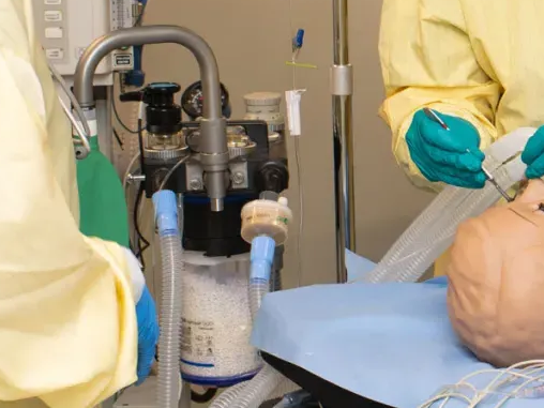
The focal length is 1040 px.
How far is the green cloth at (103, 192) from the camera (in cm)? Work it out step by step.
Endpoints: (95, 138), (102, 239)
Real size ≈ 14.8 cm
Size in the image = √((102 - 95)² + (239 - 138)²) = 101 px
Depth = focal length · real size / size in the image = 1040 · 14.8 / 101 = 152.4 cm
